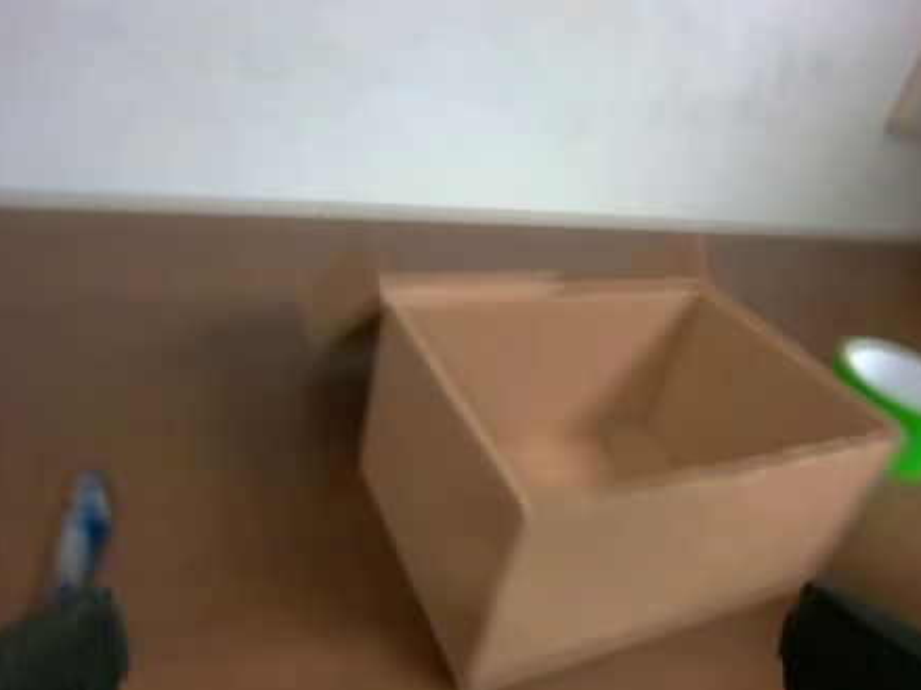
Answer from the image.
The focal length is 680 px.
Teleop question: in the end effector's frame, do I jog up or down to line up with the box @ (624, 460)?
down
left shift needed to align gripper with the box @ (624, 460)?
no
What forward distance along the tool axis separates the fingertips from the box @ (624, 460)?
around 10.5 inches
